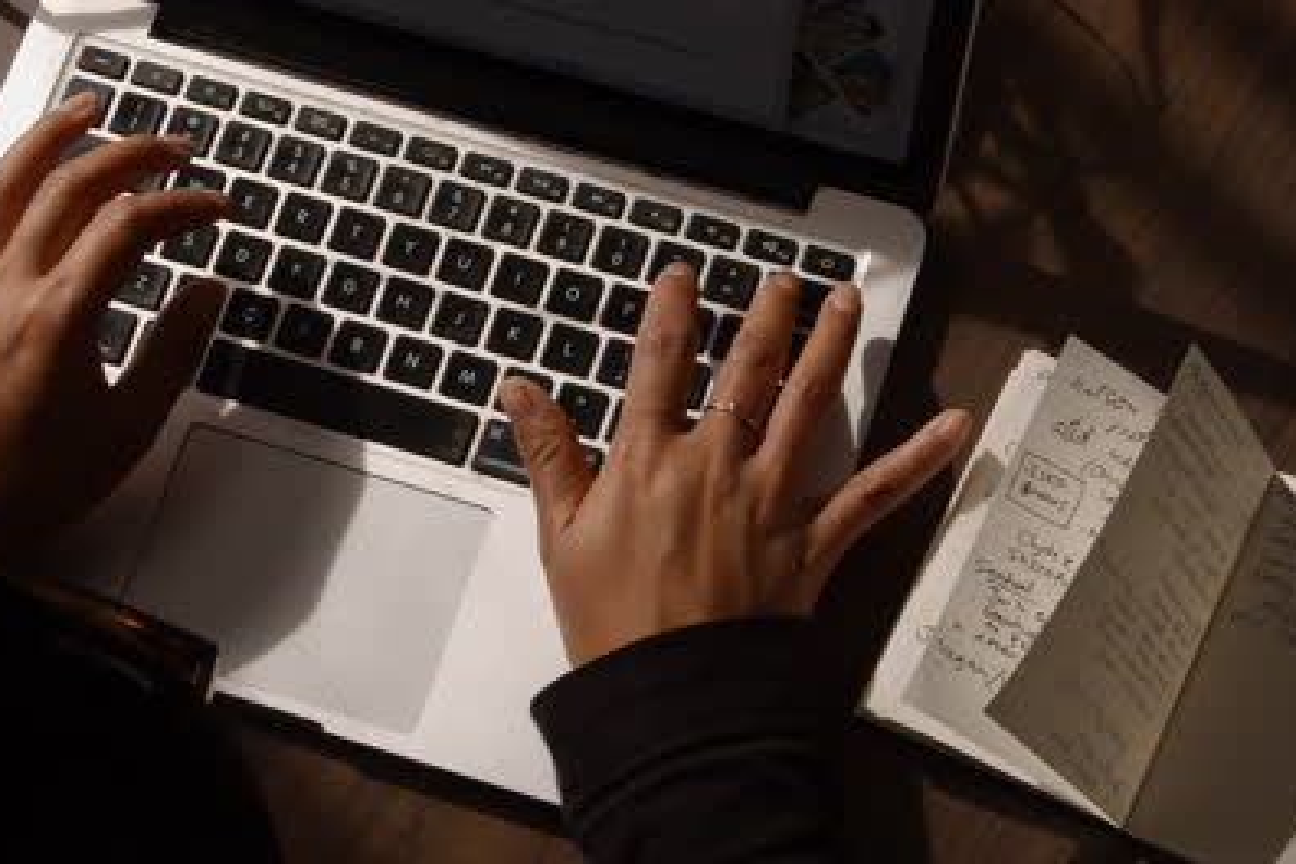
Along the viewing direction, how far away is the notebook page at <1143, 597>?
A: 35.0cm B: 63.5cm
-> B: 63.5cm
Along the viewing direction, how far away is the dark sleeve cuff at <685, 705>?
A: 35.1cm B: 61.2cm
-> B: 61.2cm
Along the viewing direction, how far away is the keyboard key at <338, 404>?
A: 95.4cm B: 66.5cm C: 136.8cm
-> B: 66.5cm
Along the viewing direction, how far away is the laptop keyboard at <417, 270>?
A: 67.1cm B: 109.3cm
-> A: 67.1cm
Along the viewing direction, how far away is point <162, 574>?
A: 198.2cm B: 114.3cm C: 65.9cm D: 343.8cm
-> C: 65.9cm
